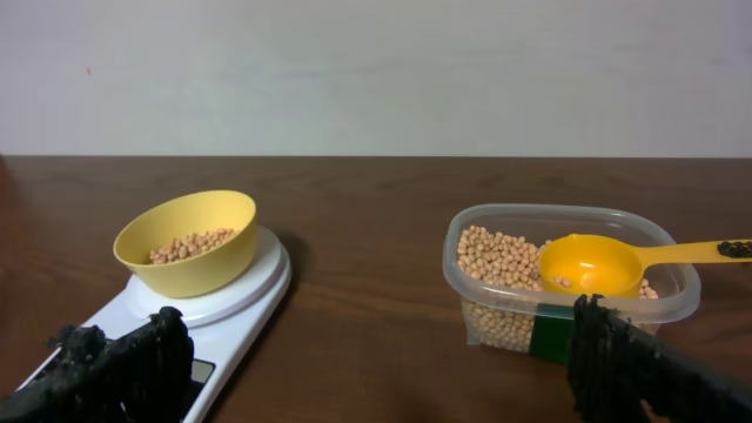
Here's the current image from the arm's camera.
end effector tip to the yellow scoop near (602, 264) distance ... 258 mm.
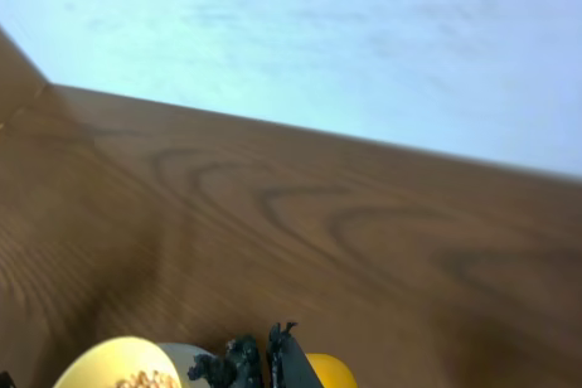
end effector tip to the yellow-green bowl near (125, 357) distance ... 237 mm.
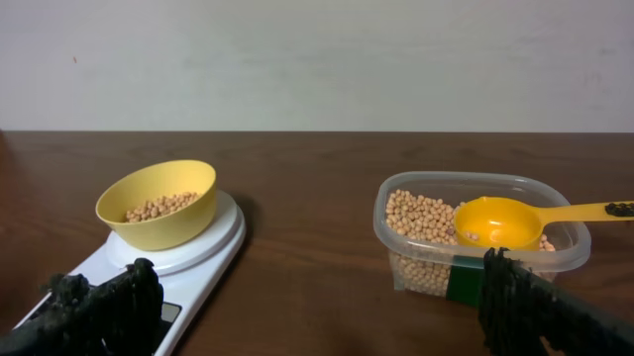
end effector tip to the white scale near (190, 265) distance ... 251 mm.
